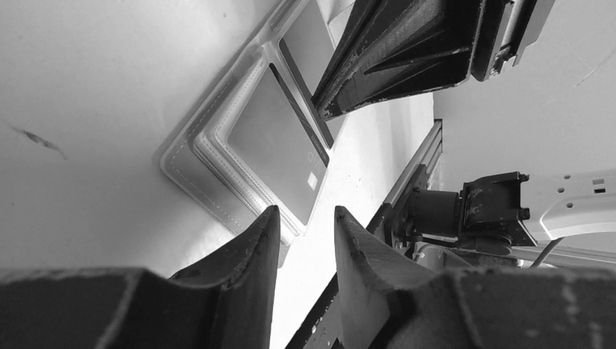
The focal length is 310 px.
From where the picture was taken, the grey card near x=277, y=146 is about 171 mm away.
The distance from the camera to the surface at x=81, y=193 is 101 mm.
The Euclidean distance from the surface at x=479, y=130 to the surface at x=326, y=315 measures 568 mm.
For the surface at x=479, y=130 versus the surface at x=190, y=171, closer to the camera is the surface at x=190, y=171.
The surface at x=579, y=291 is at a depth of 32 mm.
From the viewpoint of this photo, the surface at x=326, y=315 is 253 mm away.
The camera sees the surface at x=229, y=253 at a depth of 88 mm.
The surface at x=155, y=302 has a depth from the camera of 36 mm.
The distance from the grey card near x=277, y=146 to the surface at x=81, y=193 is 93 mm.
